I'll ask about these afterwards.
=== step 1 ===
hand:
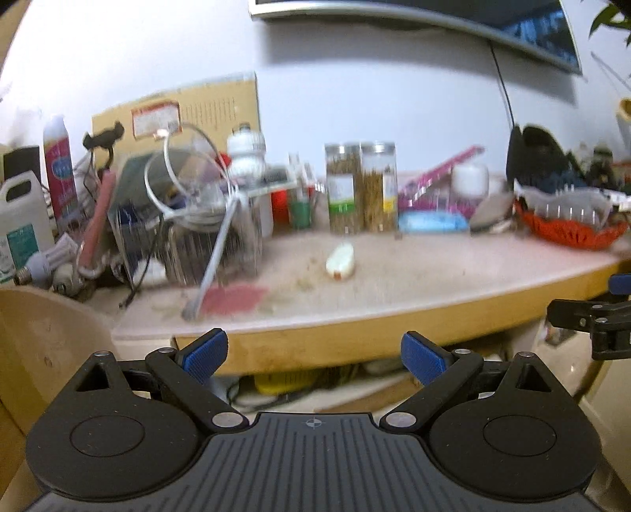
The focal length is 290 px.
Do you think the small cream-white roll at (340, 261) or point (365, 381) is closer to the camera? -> the small cream-white roll at (340, 261)
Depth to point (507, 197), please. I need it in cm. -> 43.6 cm
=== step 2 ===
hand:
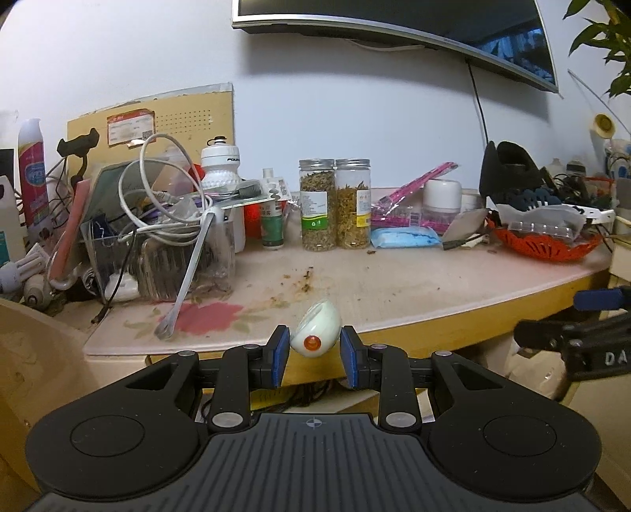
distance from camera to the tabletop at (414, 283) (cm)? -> 34.3 cm
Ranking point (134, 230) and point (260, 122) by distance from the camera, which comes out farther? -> point (260, 122)
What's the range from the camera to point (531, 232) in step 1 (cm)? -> 43.0 cm
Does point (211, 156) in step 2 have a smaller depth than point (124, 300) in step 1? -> no
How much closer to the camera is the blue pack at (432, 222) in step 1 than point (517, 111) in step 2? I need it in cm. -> 18.7 cm
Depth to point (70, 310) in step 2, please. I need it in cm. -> 29.6 cm
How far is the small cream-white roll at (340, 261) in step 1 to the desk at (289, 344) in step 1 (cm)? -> 10.8 cm
